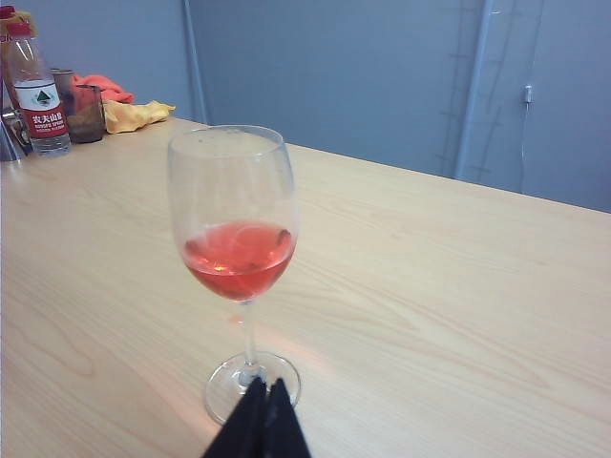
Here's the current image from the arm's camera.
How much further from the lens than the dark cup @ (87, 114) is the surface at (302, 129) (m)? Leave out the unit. 1.31
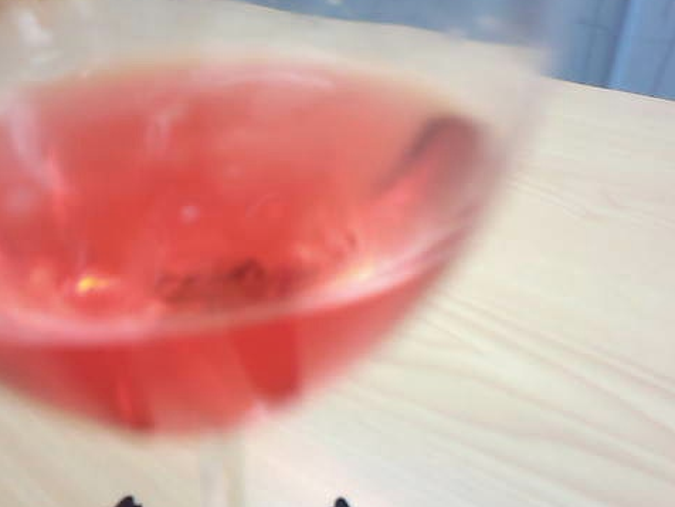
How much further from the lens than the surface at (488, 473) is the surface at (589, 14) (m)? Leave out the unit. 1.34
